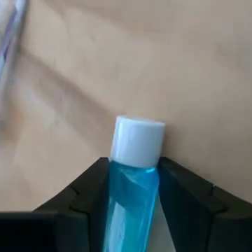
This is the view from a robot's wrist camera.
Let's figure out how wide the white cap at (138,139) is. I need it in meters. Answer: 0.023m.
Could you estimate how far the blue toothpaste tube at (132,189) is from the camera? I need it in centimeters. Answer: 10.0cm.
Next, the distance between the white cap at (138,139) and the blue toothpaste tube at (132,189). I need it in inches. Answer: 0.9in.
